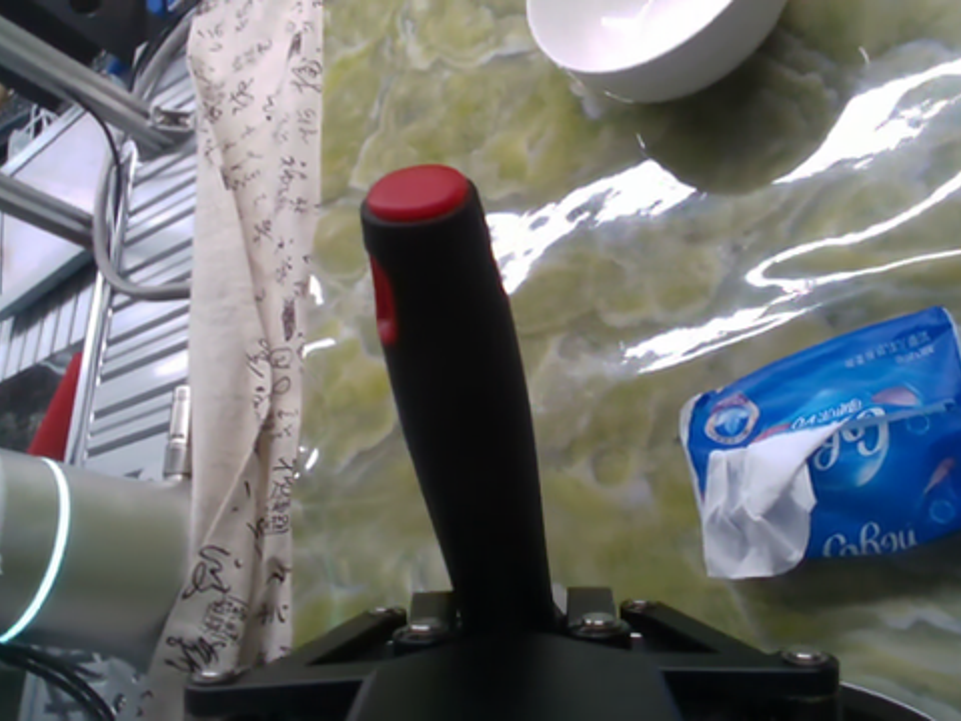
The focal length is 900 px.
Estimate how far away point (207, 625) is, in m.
0.660
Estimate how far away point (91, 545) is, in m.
0.609
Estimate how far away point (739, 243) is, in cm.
55.1
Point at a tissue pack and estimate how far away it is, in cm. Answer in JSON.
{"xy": [847, 451], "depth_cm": 42.5}
